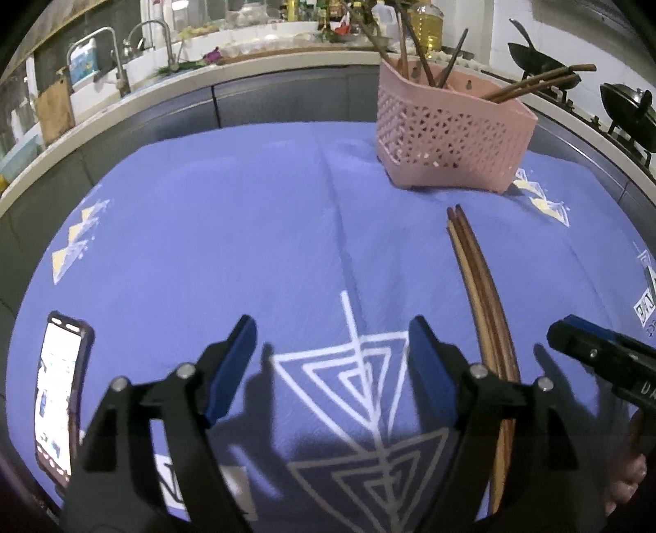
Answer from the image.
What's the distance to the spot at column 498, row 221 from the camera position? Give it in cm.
20.7 centimeters
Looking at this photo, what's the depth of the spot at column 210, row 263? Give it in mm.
170 millimeters
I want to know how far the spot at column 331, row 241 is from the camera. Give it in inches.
7.3 inches
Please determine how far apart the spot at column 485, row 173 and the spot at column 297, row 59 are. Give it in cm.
55.2 centimeters
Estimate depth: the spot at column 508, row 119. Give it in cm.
16.9 centimeters
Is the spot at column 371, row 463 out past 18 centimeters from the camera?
No
